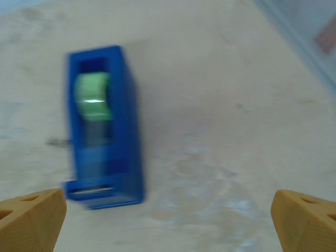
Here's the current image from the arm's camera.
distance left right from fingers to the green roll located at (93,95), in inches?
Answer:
left: 2.5 inches
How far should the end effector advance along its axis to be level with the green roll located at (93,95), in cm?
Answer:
9.8 centimetres
